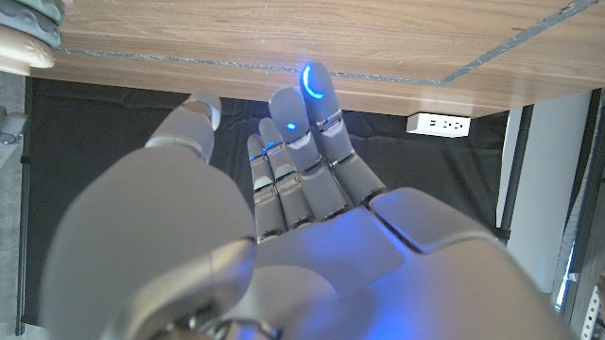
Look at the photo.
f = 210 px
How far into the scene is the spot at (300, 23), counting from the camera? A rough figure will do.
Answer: about 26 cm
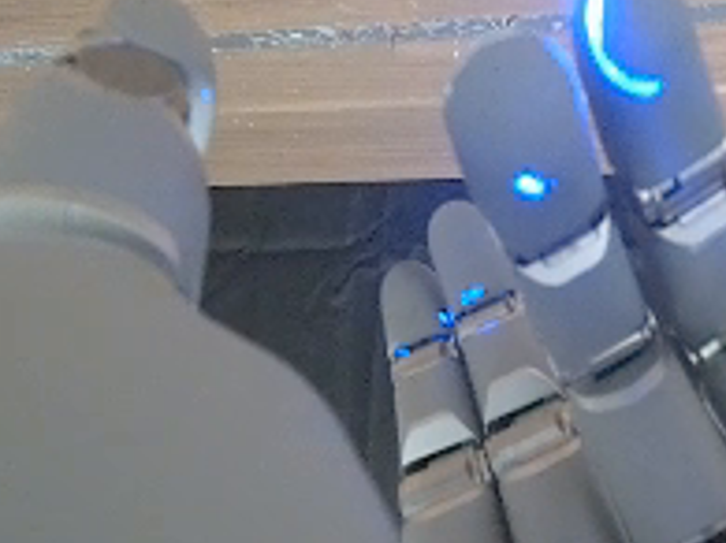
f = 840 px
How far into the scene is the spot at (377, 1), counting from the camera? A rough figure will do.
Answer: about 39 cm
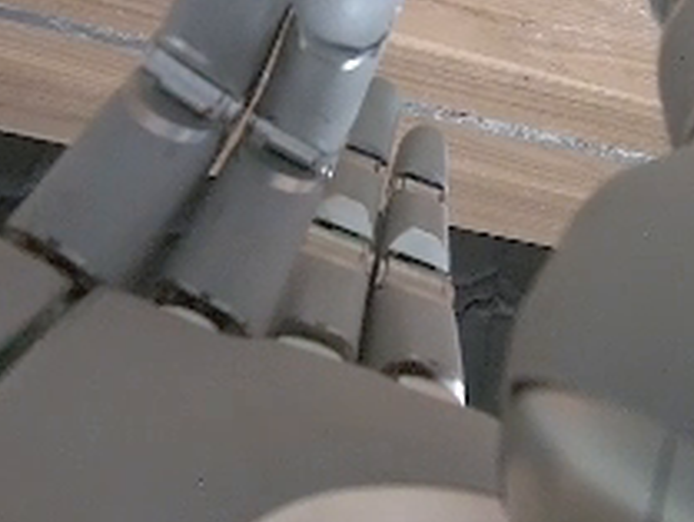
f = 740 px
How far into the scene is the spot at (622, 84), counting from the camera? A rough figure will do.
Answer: about 35 cm
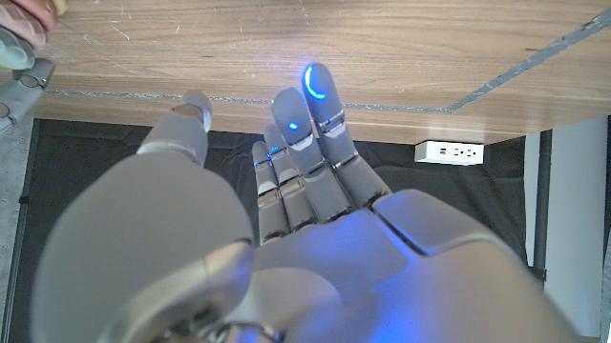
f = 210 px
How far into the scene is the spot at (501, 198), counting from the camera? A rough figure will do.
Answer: about 54 cm
